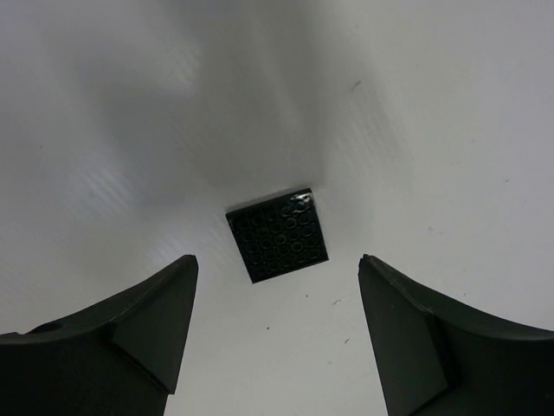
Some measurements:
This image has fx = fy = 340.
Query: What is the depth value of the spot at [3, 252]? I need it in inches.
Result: Roughly 6.9 inches.
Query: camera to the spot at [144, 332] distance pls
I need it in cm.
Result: The depth is 9.2 centimetres.
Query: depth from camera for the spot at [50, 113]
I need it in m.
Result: Somewhere near 0.150 metres.
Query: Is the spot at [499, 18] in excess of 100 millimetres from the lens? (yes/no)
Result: Yes
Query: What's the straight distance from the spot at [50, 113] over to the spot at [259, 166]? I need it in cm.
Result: The distance is about 9.7 centimetres.
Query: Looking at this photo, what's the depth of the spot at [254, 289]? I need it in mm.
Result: Somewhere near 210 millimetres.
